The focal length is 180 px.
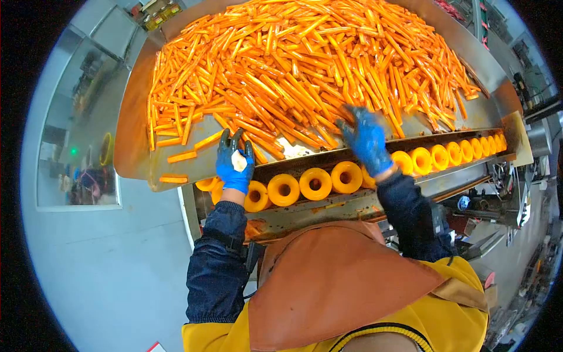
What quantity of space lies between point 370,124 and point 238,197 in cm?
32.8

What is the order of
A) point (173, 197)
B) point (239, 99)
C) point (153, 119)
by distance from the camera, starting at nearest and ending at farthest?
1. point (239, 99)
2. point (153, 119)
3. point (173, 197)

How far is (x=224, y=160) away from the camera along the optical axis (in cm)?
40.6

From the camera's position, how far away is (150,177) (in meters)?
0.491

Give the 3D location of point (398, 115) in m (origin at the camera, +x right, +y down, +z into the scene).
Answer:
(0.287, -0.181, 0.428)

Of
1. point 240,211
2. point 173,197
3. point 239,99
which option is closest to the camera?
point 240,211

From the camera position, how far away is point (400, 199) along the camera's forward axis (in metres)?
0.312

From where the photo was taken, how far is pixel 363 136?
1.115 ft

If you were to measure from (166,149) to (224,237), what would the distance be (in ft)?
1.391

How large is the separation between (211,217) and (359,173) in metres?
0.371

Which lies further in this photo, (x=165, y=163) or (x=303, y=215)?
(x=303, y=215)

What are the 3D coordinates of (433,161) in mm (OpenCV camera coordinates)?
(436, -60, 456)

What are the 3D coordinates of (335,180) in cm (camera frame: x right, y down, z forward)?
(10.1, 0.0, 47.6)

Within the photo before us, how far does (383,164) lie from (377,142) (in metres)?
0.046

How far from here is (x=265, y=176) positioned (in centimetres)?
74.6

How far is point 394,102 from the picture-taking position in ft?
1.409

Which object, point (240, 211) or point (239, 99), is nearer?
point (240, 211)

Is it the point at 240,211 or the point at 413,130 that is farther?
the point at 413,130

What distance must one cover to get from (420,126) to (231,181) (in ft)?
1.866

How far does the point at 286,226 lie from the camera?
2.169 ft

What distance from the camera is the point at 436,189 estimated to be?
0.648 metres

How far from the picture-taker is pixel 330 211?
651 mm

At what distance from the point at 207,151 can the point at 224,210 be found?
8.85 inches
